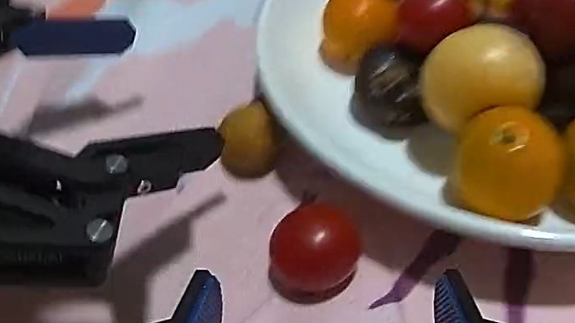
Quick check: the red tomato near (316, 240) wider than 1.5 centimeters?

yes

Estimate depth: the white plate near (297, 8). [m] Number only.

0.254

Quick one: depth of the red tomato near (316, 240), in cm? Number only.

16.3

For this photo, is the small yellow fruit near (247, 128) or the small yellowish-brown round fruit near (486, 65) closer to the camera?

small yellowish-brown round fruit

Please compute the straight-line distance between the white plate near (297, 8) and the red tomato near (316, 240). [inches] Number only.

5.4

